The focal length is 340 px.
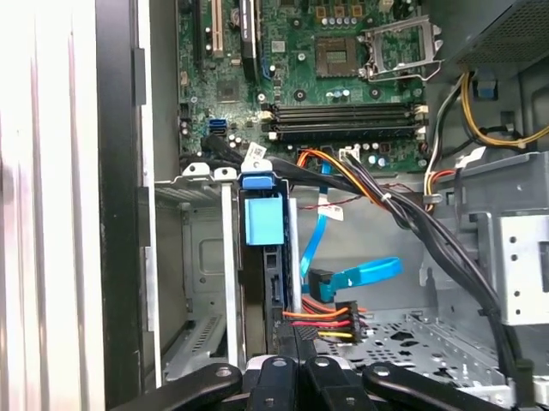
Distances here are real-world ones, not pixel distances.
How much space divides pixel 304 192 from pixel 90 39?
0.931 ft

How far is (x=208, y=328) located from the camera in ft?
0.94

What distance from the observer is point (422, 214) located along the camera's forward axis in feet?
0.85

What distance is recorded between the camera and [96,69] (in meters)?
0.18

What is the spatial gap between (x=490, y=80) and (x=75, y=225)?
1.493 ft

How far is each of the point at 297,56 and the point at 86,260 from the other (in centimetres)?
29.8

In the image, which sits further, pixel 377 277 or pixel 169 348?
pixel 169 348

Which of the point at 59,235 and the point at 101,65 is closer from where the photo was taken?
the point at 101,65

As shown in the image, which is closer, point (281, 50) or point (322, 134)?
point (322, 134)

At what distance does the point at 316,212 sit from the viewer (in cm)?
34.7

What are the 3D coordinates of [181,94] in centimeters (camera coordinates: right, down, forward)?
(-9.0, -11.3, 33.4)

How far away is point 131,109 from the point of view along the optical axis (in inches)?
6.95

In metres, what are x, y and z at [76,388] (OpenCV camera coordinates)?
(-0.198, 0.181, 0.340)

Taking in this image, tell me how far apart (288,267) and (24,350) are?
12.38 inches

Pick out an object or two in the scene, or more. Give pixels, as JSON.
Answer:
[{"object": "cables", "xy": [327, 309]}]

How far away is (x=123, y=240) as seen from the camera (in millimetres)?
173

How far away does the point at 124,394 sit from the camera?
17.0 cm

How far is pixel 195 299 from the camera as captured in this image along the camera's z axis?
1.116 feet
